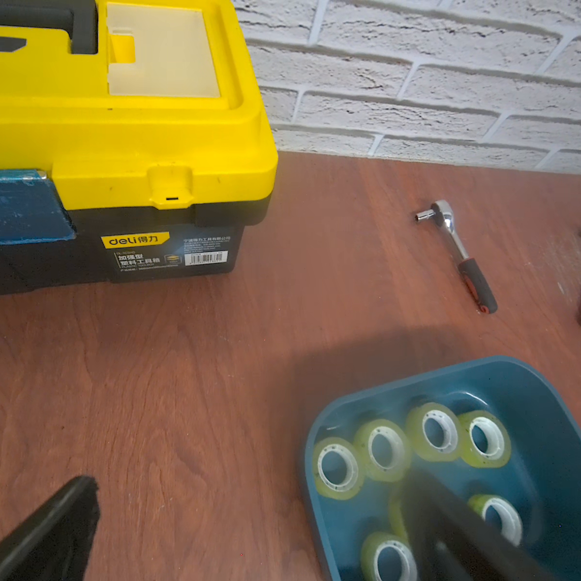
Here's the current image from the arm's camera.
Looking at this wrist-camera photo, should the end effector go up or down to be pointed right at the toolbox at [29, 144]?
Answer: Up
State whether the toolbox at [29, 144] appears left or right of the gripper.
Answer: Left
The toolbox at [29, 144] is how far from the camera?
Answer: 0.185 m
